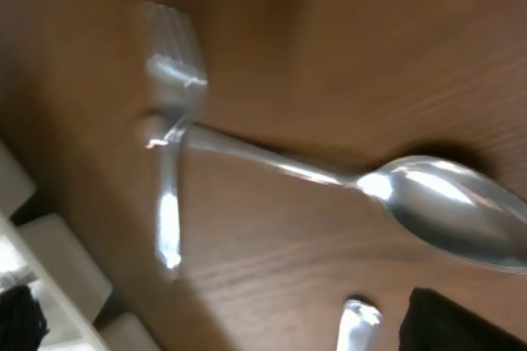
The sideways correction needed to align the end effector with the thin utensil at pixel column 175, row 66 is 0.023 metres left.
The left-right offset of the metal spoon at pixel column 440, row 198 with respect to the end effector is 0.090 metres right.
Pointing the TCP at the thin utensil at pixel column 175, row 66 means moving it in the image up.
